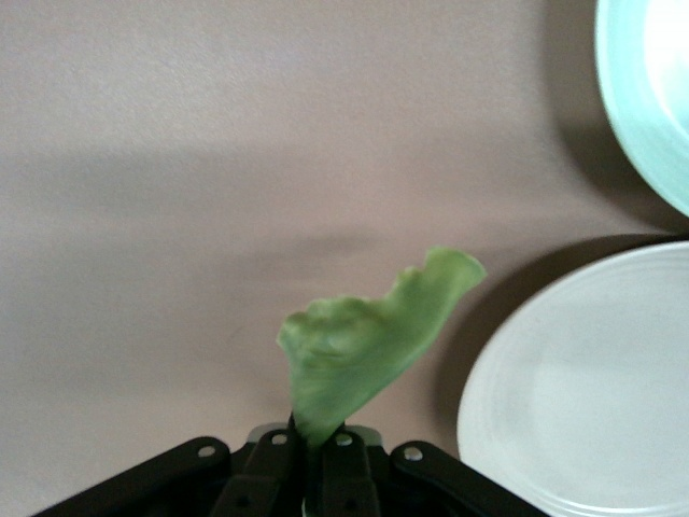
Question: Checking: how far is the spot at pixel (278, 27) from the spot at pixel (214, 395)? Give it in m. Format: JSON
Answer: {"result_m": 0.209}

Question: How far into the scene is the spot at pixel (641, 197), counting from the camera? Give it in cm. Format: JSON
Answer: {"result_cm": 19.5}

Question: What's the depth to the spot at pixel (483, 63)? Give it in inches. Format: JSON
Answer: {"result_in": 7.2}

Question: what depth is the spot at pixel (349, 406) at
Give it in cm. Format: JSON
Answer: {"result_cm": 12.5}

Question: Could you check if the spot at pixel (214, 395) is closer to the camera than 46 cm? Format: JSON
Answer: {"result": true}

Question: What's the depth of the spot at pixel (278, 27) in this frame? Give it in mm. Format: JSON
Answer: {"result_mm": 188}

